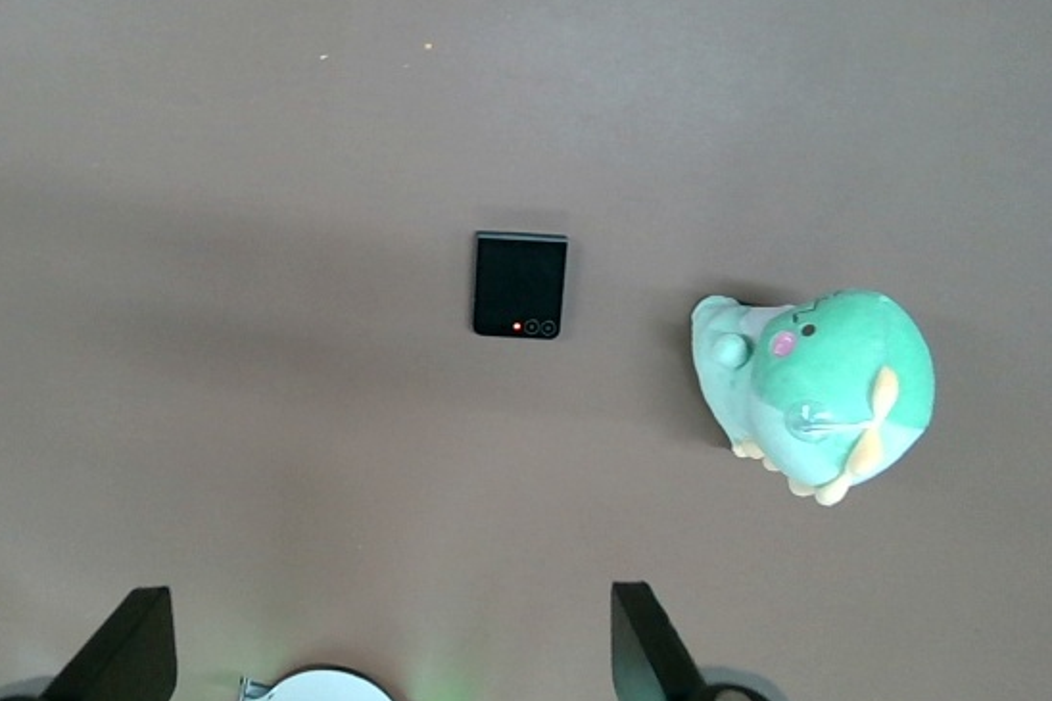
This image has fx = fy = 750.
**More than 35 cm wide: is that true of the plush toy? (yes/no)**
No

